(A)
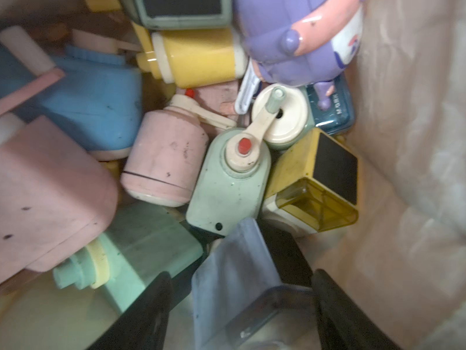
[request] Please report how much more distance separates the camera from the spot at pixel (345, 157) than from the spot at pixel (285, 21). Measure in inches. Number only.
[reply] 1.3
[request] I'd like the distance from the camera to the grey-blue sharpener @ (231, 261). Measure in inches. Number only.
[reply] 5.0
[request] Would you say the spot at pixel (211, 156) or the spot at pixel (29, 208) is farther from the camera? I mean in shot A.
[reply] spot at pixel (211, 156)
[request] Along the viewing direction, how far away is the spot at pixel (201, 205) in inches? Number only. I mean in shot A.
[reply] 6.1
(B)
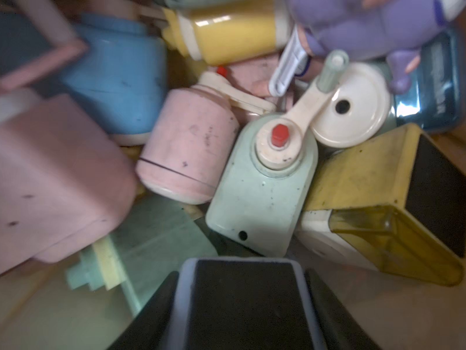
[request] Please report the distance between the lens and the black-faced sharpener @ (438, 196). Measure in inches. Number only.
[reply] 3.4
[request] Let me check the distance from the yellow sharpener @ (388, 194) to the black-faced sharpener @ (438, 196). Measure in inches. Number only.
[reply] 1.1
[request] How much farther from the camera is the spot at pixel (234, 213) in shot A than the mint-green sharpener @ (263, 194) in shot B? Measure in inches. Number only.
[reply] 1.3
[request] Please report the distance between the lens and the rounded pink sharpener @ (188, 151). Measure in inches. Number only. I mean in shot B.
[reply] 4.6
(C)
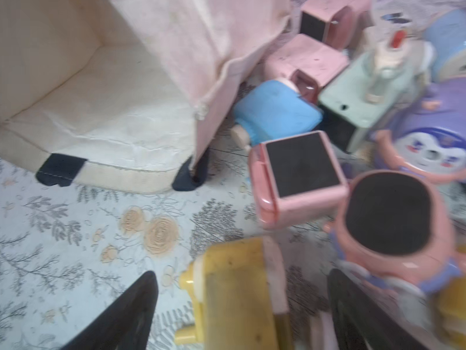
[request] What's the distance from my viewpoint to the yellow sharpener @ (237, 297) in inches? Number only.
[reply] 5.5
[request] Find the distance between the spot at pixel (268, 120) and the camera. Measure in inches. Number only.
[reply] 7.4
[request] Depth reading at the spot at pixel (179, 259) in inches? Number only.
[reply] 8.0
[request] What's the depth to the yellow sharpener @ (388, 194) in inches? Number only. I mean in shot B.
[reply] 3.2
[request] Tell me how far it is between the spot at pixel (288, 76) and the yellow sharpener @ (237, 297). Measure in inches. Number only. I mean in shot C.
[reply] 8.0
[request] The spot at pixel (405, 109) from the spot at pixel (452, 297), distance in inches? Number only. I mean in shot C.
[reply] 5.5
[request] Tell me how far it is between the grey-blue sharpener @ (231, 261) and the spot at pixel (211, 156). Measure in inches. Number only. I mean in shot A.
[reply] 3.0
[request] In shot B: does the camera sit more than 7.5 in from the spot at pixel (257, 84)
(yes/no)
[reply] No.
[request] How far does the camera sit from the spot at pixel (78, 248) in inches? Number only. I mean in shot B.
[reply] 4.1
